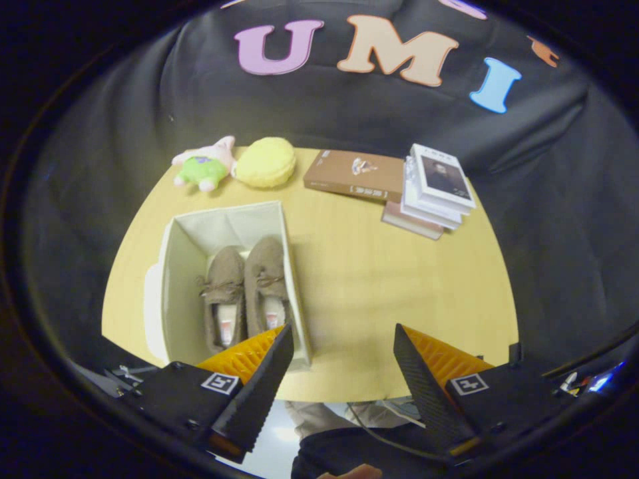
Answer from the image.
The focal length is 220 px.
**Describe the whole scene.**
A light wooden table holds an off-white bin with a pair of brown shoes in it, two soft toys, and some brown and white book-like items. Dark fabric with colorful letters hangs behind the table. Two black and orange gripper fingers reach in from the bottom of the view.

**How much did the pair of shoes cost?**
Can't tell from the photo.

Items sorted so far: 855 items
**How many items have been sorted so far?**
So far, 855 items have been sorted.

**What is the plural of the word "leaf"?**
The plural of "leaf" is "leaves".

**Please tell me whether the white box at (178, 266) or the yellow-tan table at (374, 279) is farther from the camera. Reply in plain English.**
Of the pair the white box at (178, 266) and the yellow-tan table at (374, 279), the one farther out is the yellow-tan table.

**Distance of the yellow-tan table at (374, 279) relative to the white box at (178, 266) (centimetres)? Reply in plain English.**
distance from the white box at (178, 266) to the yellow-tan table at (374, 279) is roughly 38.7 centimeters

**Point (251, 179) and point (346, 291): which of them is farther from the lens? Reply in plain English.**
In terms of distance to the camera, between point (251, 179) and point (346, 291) the larger belongs to point (251, 179).

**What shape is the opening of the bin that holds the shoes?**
The bin's opening is roughly rectangular.

